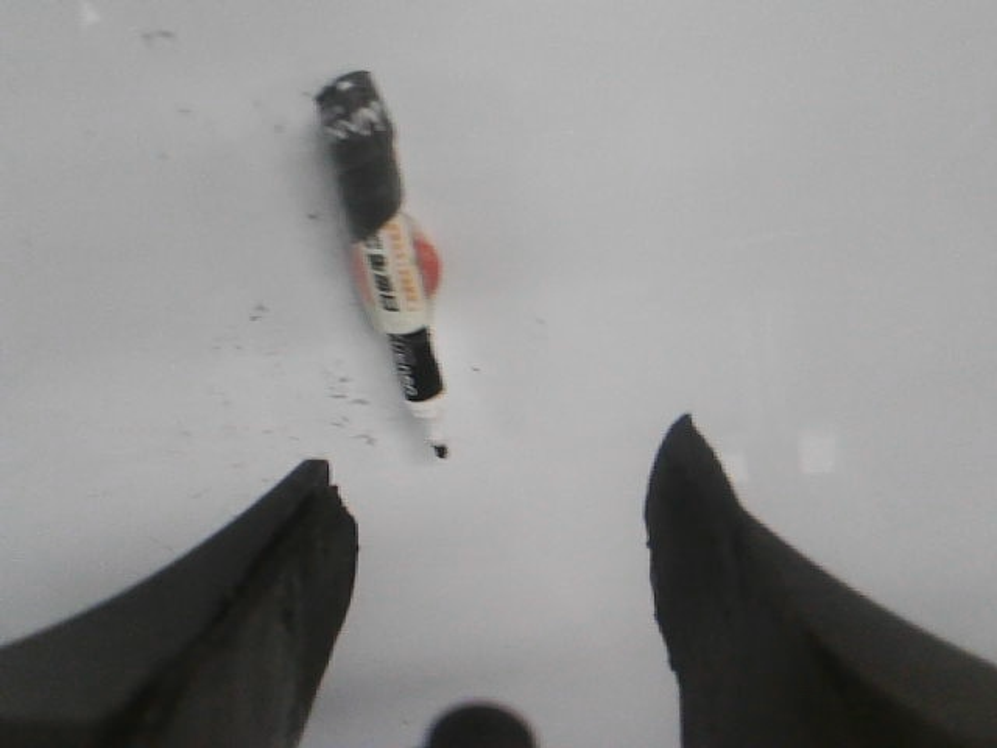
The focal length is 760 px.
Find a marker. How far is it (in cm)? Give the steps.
Pixel: (396, 264)
Endpoints: (333, 82), (442, 408)
Apparent size = sqrt((442 - 333)^2 + (408 - 82)^2) = 344 px
Physical size ≈ 11.4 cm
Depth = focal length * physical size / apparent size = 760 * 11.4 / 344 = 25.2 cm
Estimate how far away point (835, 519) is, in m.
0.34
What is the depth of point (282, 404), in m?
0.29
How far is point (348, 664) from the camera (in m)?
0.35
